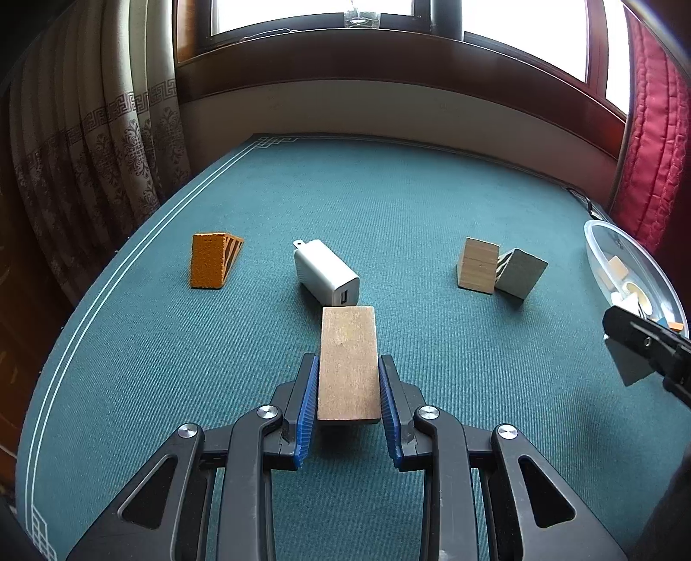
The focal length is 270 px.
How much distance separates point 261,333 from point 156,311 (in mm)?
92

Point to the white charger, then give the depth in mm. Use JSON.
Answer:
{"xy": [326, 272], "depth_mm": 151}

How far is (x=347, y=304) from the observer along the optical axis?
164mm

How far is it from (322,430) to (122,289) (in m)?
0.211

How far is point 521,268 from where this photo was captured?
16.3cm

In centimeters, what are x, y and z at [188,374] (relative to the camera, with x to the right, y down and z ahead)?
(-9.3, 4.9, 13.3)

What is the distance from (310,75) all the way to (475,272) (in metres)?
0.470

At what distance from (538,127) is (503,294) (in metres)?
0.468

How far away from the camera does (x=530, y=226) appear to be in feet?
0.842

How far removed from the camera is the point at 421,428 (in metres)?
0.073

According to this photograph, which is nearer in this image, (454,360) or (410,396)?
(410,396)

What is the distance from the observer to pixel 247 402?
0.126 m

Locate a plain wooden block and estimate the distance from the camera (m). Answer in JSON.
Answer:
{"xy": [349, 364], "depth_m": 0.114}

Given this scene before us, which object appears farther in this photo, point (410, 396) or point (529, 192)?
point (529, 192)

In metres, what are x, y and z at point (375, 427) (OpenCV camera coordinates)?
(0.015, 0.067, 0.120)

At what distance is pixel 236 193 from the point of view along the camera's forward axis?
0.936ft

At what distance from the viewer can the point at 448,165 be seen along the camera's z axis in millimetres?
366

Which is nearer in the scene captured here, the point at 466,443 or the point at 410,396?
the point at 466,443

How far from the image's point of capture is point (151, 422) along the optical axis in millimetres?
109
